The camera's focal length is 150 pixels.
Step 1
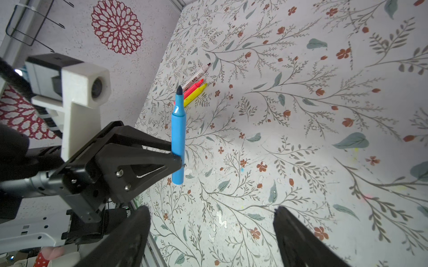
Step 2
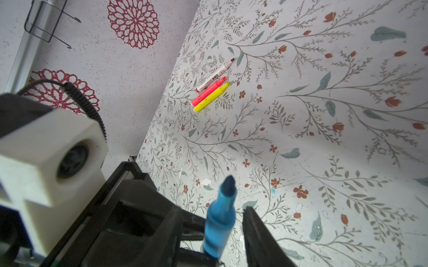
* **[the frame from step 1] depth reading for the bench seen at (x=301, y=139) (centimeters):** 23
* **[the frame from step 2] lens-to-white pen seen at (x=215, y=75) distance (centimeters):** 38
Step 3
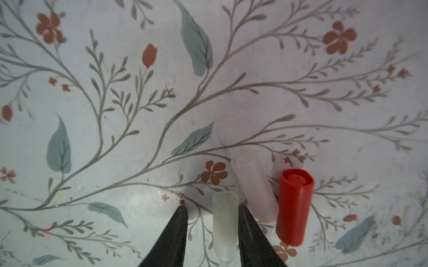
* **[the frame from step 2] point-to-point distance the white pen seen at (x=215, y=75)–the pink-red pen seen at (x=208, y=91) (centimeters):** 4
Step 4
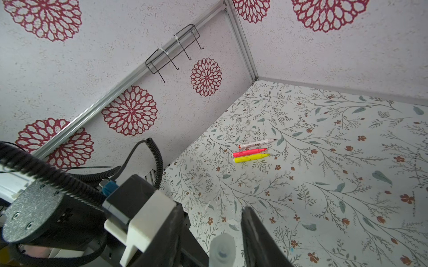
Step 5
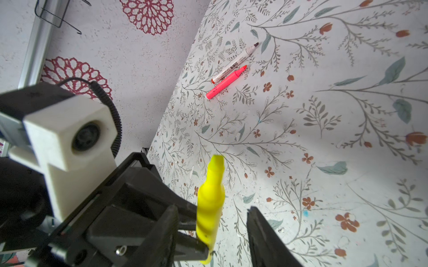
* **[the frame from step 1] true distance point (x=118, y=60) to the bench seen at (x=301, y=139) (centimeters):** 69
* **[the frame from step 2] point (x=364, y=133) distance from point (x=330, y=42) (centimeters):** 14
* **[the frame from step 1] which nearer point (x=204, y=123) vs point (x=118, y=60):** point (x=204, y=123)
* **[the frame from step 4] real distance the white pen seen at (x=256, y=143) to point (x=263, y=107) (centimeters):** 19
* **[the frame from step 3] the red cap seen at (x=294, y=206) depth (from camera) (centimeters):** 8
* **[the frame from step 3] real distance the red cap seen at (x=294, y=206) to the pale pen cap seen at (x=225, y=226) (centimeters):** 5
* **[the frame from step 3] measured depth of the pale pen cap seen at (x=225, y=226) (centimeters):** 10
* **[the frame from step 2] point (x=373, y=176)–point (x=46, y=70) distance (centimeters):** 77
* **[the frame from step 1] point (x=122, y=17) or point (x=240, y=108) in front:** point (x=240, y=108)
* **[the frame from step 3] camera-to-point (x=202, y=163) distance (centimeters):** 9
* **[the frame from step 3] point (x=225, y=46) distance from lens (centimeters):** 7
